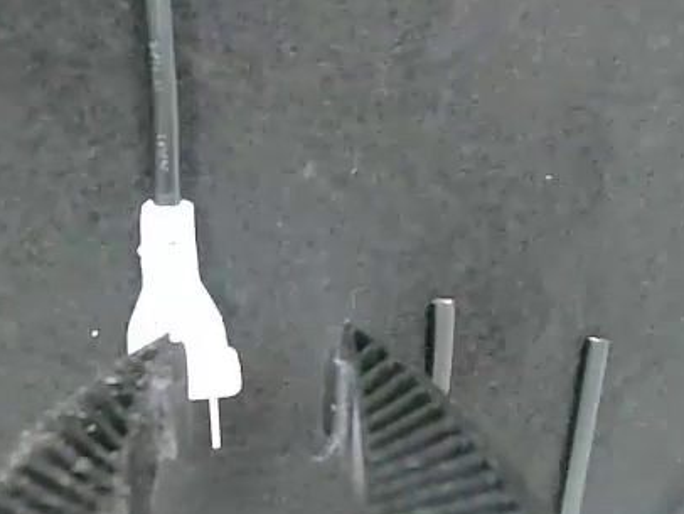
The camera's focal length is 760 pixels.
Looking through the camera, the white two-prong plug seen at (177, 310) is about 15cm away.
The z-distance from the camera to the surface at (443, 383) is 18cm.
Checking the surface at (546, 496) against the surface at (368, 83), the farther from the camera turns out to be the surface at (546, 496).
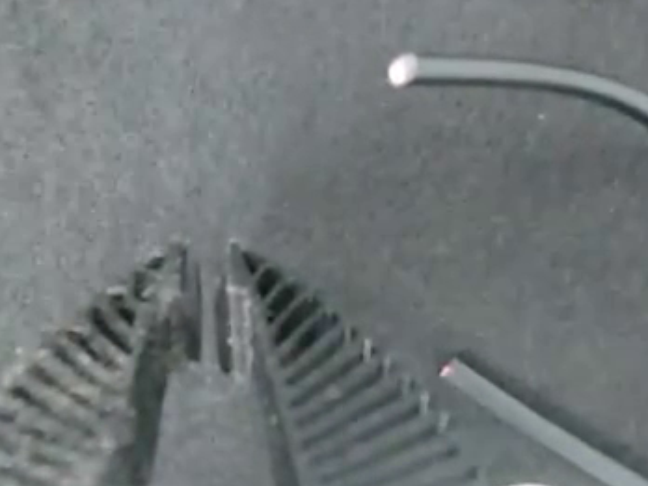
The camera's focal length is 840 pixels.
Looking through the camera, the surface at (200, 257) is about 14cm away.
The z-distance from the camera to the surface at (110, 395) is 10cm.
Checking the surface at (567, 283) against the surface at (40, 425), the farther from the camera turns out to be the surface at (567, 283).
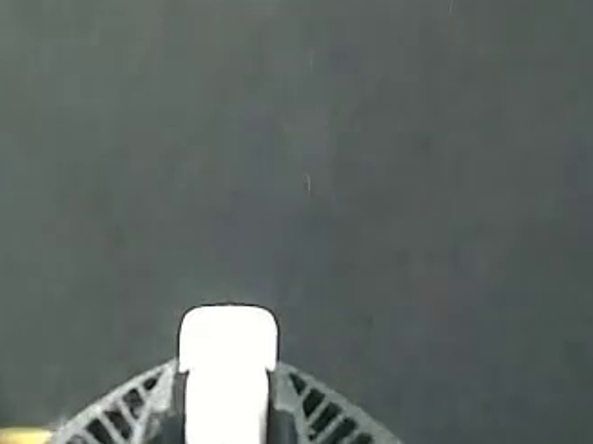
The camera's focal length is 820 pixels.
Looking through the camera, the white plug seen at (229, 337) is about 13cm away.
The z-distance from the camera to the surface at (410, 40) is 28cm.
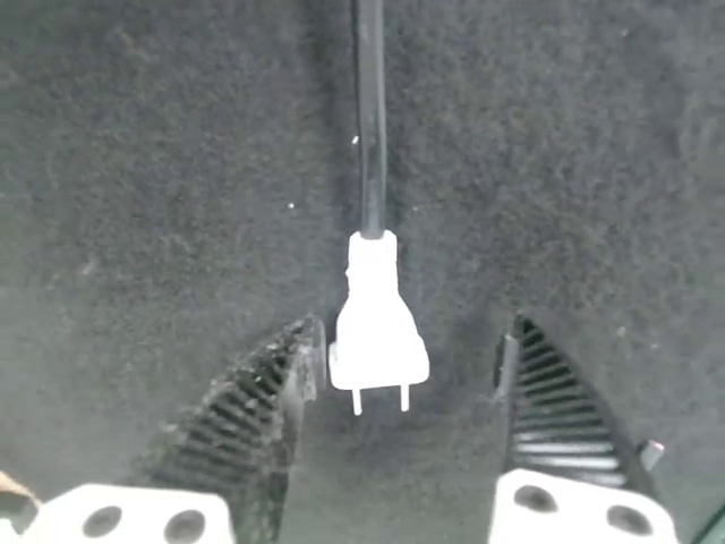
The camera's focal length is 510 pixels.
Looking through the camera, the surface at (589, 394) is about 9cm away.
The z-distance from the camera to the surface at (169, 66) is 10cm.
